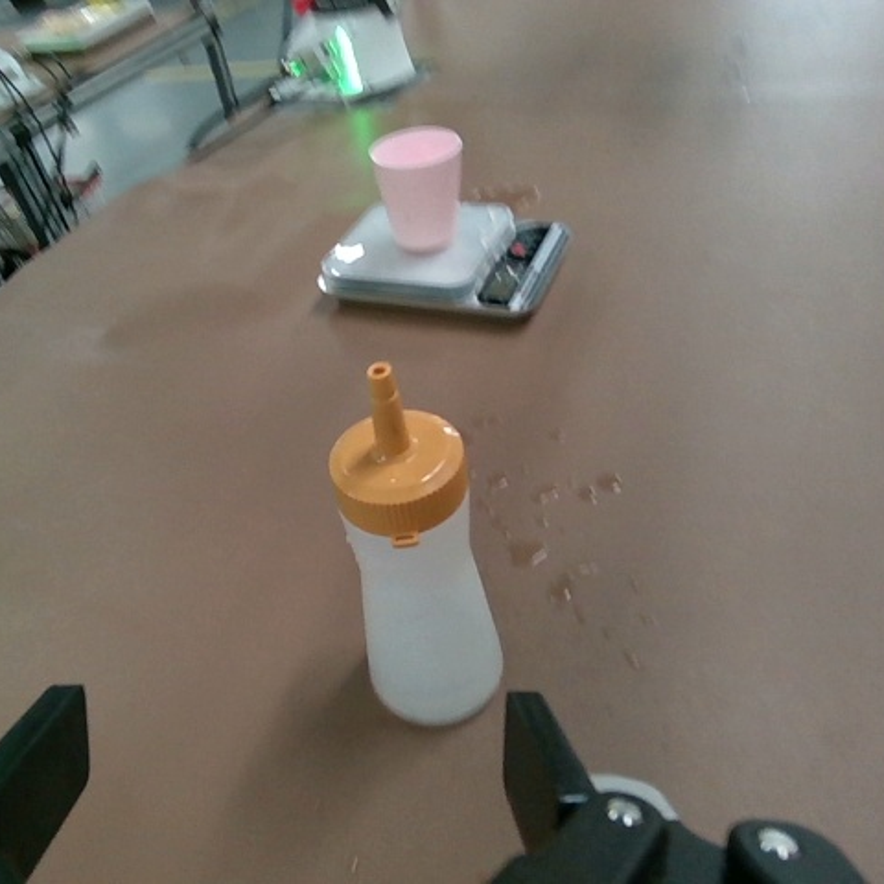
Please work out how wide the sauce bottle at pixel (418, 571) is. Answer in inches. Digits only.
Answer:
1.9
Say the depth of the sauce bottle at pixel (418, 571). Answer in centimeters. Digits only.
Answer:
28.9
